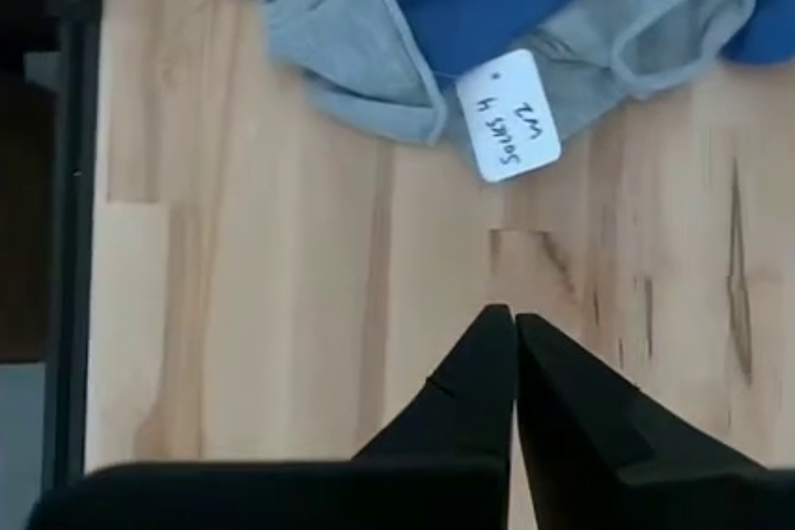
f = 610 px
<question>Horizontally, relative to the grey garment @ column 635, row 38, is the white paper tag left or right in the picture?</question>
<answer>left</answer>
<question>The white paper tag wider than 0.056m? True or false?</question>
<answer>false</answer>
